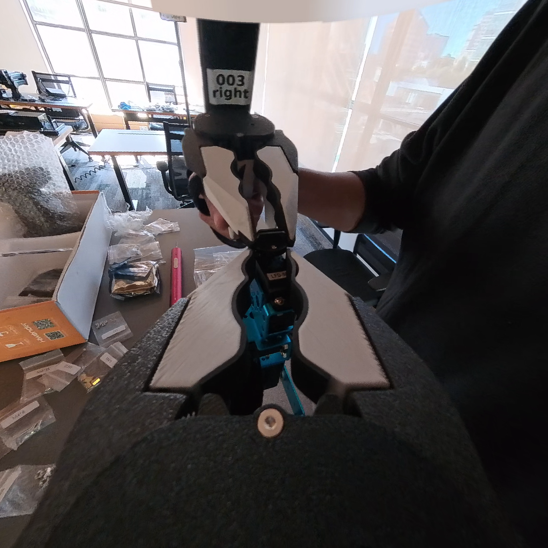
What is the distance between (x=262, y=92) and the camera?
3.757 meters

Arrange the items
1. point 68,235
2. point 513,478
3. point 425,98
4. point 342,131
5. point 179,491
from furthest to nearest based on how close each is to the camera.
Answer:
point 342,131
point 425,98
point 68,235
point 513,478
point 179,491

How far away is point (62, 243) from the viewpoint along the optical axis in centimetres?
38.3

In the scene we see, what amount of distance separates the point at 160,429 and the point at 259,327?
0.310 feet

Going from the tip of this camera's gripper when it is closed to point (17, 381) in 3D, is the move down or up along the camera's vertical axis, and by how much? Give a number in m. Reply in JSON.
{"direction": "down", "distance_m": 0.147}

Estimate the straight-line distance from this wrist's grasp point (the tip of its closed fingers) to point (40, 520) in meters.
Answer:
0.133

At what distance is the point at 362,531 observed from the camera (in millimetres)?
38

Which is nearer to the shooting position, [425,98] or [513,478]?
[513,478]

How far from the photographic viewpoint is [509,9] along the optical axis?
1096mm

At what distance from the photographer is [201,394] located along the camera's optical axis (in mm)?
63

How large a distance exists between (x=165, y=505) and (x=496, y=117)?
0.332 meters

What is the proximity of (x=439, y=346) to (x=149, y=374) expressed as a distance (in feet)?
0.897

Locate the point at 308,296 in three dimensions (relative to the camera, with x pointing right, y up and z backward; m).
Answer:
(0.015, -0.009, -0.096)

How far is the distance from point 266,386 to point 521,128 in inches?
11.36

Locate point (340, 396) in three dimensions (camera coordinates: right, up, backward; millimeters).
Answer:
(18, -34, -63)

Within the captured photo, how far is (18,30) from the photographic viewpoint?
12.300ft

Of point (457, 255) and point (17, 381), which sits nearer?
point (457, 255)

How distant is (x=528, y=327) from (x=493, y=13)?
193.4 centimetres

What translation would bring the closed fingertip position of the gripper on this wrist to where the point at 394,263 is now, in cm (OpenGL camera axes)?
(71.0, 4.6, -120.7)

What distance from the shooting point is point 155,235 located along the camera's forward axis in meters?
0.536

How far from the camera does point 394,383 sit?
6.4 cm

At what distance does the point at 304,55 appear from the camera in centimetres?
256.4

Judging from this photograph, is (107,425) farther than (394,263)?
No

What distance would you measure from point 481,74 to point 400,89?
1961mm

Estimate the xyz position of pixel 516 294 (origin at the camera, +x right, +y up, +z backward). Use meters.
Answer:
(0.189, -0.016, -0.179)

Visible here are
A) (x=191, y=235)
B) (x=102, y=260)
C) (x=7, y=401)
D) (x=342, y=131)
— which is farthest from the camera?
(x=342, y=131)

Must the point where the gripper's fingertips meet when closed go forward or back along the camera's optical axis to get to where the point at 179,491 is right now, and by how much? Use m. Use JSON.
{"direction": "back", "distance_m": 0.111}
